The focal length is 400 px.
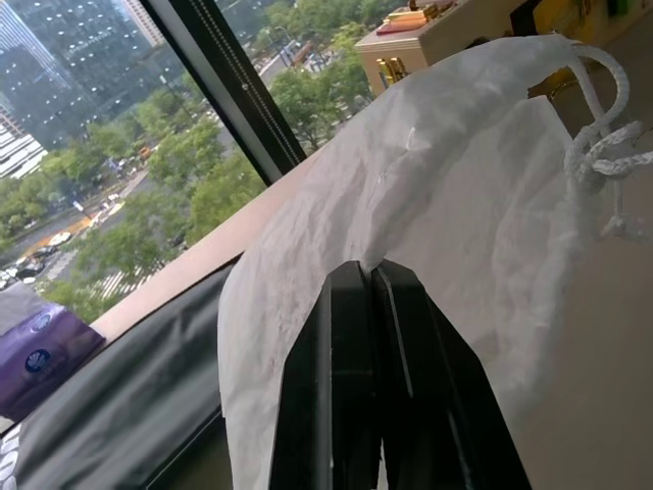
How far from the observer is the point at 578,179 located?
0.124 metres

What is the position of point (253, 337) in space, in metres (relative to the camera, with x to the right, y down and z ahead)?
(-0.027, 0.034, 0.150)

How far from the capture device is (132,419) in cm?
29.3

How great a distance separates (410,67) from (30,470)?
1.562 feet

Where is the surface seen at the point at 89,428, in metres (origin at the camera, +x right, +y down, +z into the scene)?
(-0.183, 0.140, 0.306)

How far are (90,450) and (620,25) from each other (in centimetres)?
57.2

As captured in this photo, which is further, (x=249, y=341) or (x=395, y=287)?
(x=249, y=341)

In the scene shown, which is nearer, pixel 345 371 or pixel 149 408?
pixel 345 371

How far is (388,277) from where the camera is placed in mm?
83

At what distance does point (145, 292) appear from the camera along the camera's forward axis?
0.487 m

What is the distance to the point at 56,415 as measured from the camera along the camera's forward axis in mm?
335

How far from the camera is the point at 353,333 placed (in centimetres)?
6.8

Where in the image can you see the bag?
(458, 175)

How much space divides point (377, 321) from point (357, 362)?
0.017m

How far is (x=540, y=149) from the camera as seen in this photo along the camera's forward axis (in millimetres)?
137

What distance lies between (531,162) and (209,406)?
0.787ft

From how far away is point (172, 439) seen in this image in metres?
0.262
